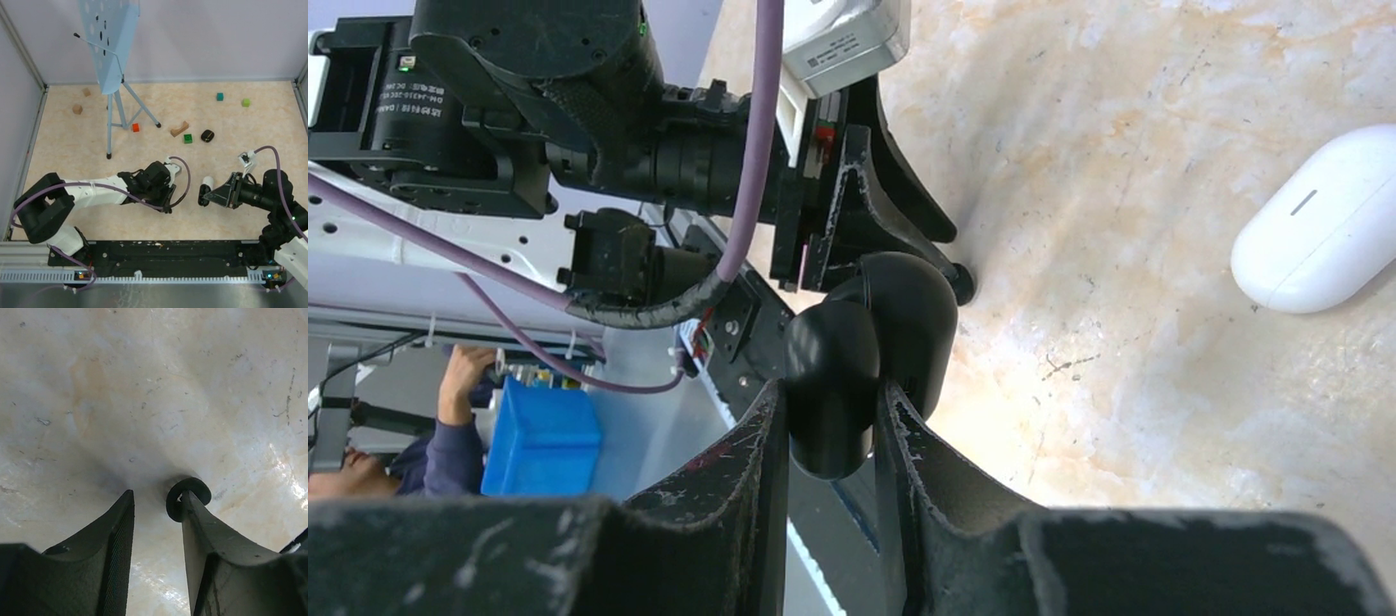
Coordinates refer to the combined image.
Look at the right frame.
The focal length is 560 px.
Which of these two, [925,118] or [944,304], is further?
[925,118]

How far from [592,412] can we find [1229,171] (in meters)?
0.829

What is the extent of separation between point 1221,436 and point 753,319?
1.228ft

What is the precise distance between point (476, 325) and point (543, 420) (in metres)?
0.160

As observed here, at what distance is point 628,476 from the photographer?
0.697 meters

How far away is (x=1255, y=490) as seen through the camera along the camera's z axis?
20.4 centimetres

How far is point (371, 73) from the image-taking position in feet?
0.752

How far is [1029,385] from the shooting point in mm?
283

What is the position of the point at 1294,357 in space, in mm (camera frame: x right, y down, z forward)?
(161, 17, 200)

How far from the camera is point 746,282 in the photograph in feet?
1.716

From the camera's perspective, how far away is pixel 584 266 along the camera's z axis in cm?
45.8

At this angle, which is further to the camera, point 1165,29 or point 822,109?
point 1165,29

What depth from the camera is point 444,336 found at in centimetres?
73.8

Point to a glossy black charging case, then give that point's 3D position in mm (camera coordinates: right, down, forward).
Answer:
(863, 366), at (2, 12, 124)

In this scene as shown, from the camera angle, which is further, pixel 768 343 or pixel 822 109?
pixel 768 343

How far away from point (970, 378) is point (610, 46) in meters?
0.234

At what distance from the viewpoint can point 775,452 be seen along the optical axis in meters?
0.101

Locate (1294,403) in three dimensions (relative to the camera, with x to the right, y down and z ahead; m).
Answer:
(0.160, 0.033, 0.198)
